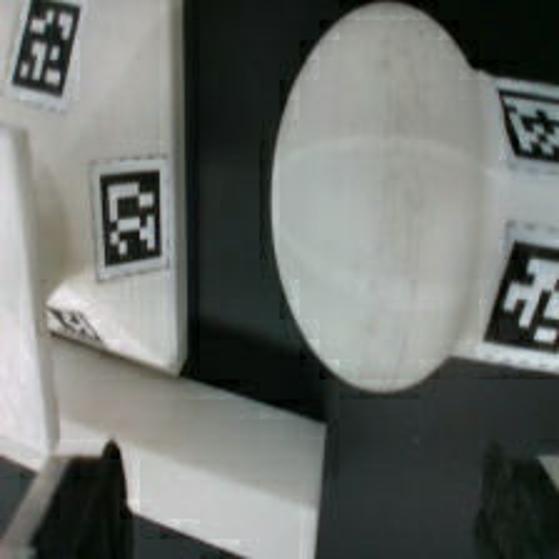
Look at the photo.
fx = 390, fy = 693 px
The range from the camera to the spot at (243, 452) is 15.8 centimeters.
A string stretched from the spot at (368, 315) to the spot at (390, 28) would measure 3.8 centimeters.
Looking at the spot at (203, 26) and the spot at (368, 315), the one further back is the spot at (203, 26).
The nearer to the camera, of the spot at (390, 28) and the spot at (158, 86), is the spot at (390, 28).
